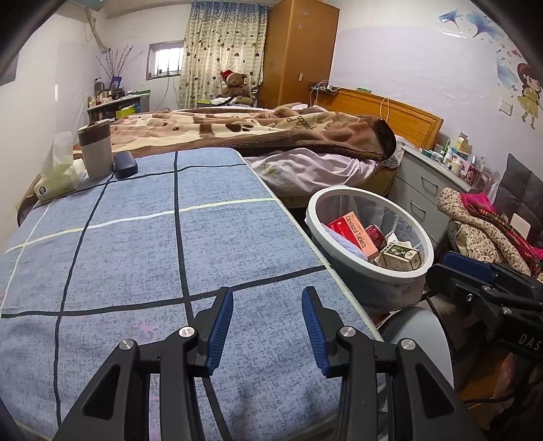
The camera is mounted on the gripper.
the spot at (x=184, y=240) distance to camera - 25.1 cm.
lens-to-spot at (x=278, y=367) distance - 14.9 cm.
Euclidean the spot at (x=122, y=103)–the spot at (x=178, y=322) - 268.8 cm.
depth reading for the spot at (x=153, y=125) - 98.7 cm.
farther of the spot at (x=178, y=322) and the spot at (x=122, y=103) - The spot at (x=122, y=103).
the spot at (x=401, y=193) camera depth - 87.6 cm.
